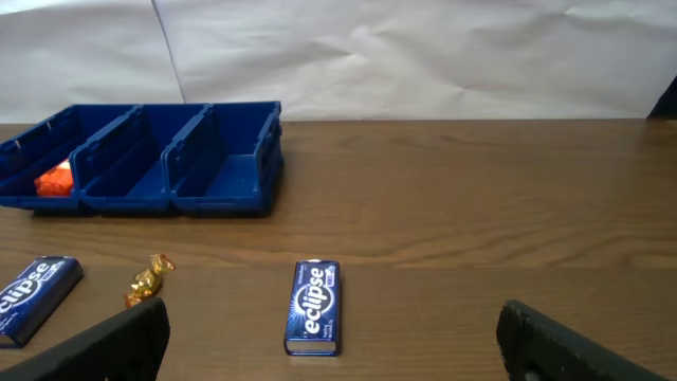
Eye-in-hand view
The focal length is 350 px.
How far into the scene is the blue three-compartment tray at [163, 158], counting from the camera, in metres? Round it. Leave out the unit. 0.36
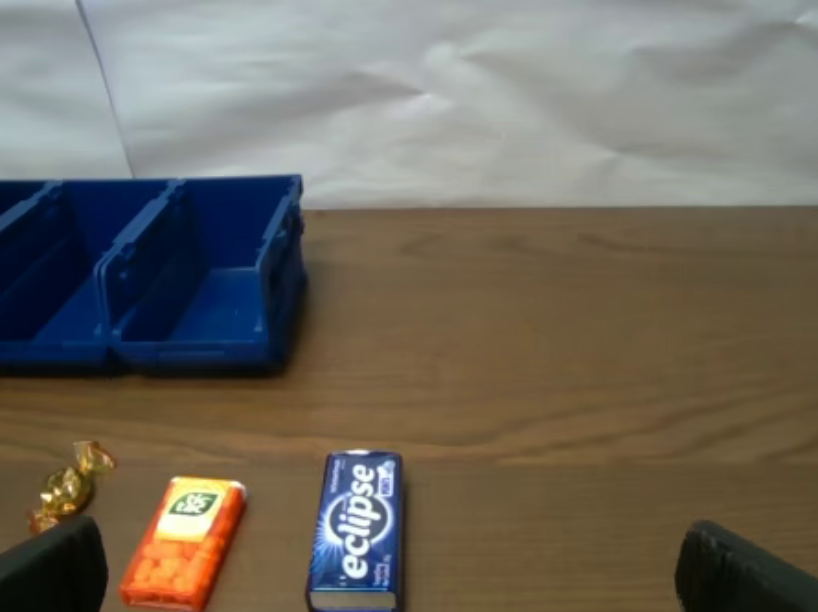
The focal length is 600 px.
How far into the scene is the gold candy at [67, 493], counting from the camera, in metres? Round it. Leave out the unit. 0.31
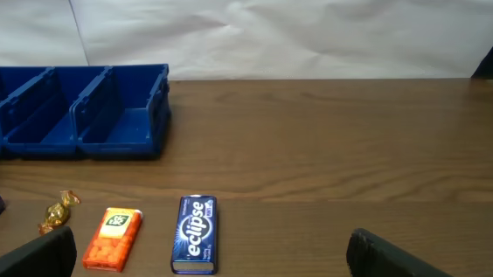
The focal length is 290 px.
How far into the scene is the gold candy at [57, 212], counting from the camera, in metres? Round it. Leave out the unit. 0.31
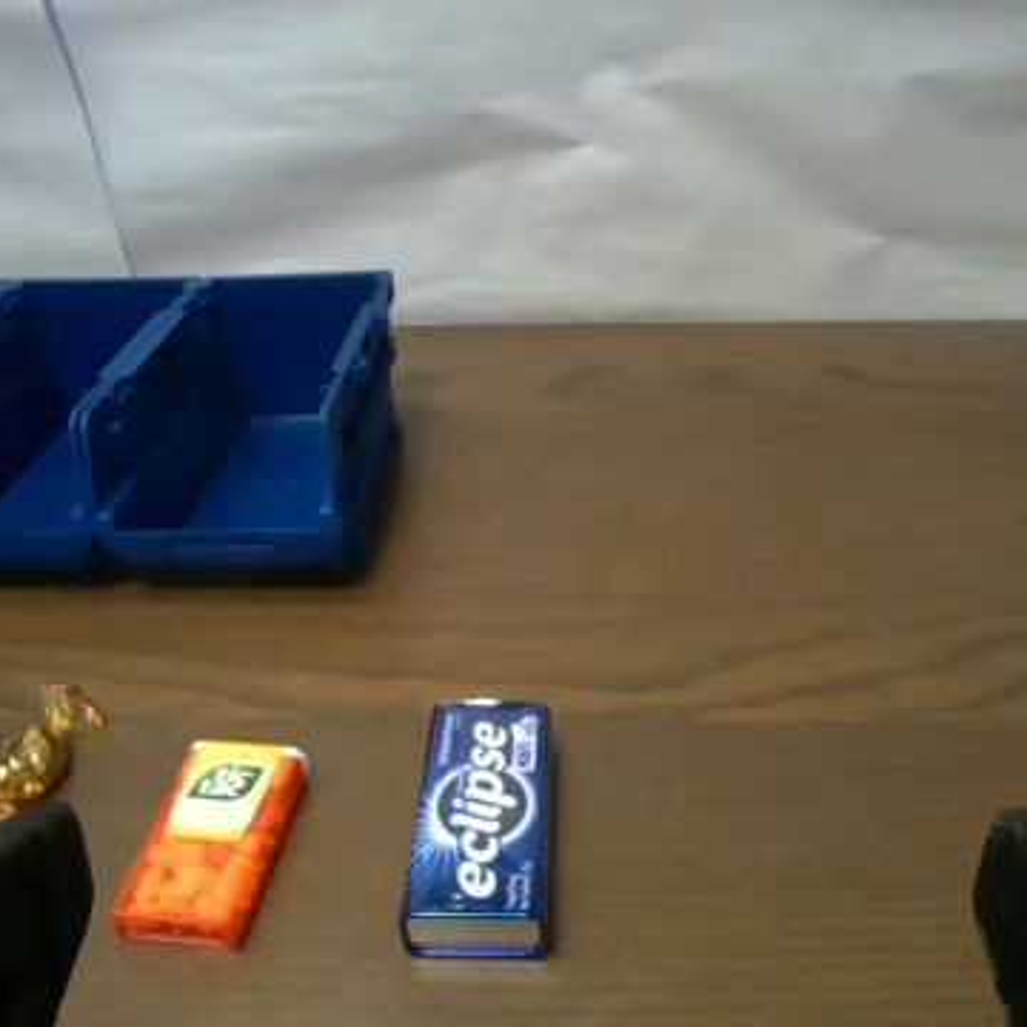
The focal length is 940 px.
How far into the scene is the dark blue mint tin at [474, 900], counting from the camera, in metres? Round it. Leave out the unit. 0.25
